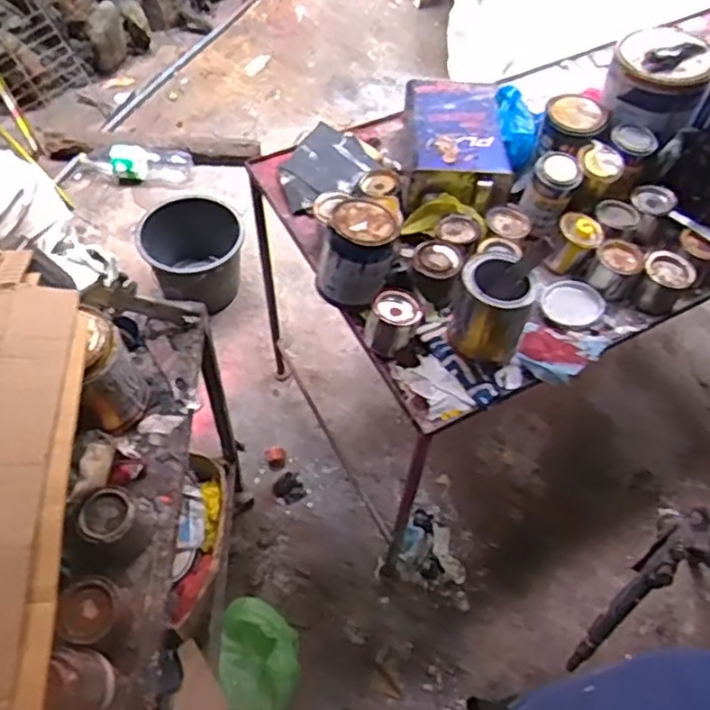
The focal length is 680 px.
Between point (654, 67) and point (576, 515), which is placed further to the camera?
point (576, 515)

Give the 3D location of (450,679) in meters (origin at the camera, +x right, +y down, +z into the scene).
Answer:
(0.196, 0.669, 1.391)

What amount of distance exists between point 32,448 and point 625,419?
1485 mm

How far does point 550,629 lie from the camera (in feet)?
4.687

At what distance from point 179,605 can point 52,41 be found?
1.731 metres

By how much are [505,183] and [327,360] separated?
0.800 meters

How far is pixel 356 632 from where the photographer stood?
4.659 feet

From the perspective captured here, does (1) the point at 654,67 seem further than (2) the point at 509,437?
No

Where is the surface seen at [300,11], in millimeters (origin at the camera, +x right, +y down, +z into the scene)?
(-202, -1271, 2498)

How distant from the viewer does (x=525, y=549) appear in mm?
1552

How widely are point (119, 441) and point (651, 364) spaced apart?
1.465 m

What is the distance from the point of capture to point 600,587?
149.8 centimetres

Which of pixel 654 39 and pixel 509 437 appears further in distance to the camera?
pixel 509 437

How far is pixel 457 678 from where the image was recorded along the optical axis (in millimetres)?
1394

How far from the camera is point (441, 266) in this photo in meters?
1.009

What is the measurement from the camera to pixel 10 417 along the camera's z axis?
25.24 inches

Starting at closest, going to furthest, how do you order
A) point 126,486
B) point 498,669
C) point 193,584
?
point 126,486 → point 193,584 → point 498,669

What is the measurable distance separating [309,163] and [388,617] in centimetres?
94.3

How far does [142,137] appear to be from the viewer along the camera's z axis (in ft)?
6.764

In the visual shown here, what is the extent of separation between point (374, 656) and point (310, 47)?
79.53 inches

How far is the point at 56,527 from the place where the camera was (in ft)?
1.993

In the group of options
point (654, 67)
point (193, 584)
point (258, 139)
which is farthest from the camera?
point (258, 139)

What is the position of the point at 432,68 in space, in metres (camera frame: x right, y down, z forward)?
(0.285, -1.058, 2.500)
